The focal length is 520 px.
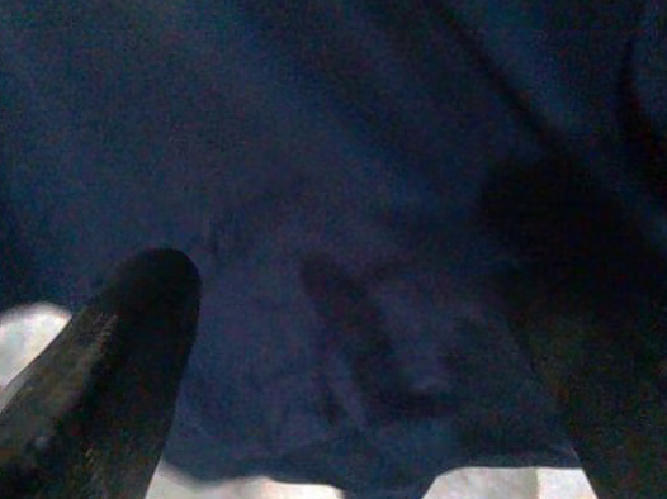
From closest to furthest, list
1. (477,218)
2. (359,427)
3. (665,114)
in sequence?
(665,114) < (477,218) < (359,427)

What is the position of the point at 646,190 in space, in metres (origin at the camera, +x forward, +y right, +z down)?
(0.088, 0.053, -0.010)

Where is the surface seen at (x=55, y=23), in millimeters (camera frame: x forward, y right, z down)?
(121, -65, -53)

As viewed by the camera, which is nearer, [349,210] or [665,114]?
[665,114]

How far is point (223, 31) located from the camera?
0.342 feet

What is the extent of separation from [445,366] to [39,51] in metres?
0.128

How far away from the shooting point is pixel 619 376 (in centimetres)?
7.1

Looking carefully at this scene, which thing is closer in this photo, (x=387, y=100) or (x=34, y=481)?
(x=34, y=481)

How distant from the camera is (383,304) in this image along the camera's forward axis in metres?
0.131

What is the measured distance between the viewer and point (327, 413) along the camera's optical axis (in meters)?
0.162

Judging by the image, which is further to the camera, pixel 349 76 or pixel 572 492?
pixel 572 492

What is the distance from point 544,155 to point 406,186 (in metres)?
0.027

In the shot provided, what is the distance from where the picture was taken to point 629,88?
81mm

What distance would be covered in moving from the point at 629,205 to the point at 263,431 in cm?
13.1

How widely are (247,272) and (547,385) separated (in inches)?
3.25

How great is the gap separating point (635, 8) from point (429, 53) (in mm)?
32

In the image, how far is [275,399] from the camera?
0.165 meters

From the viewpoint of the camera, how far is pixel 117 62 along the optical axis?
4.76 inches

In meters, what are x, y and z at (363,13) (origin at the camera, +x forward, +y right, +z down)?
(0.094, 0.005, -0.043)

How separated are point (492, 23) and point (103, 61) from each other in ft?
0.291

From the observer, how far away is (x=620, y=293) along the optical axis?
0.077 m

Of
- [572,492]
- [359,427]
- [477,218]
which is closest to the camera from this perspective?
[477,218]

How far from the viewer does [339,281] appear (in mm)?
133
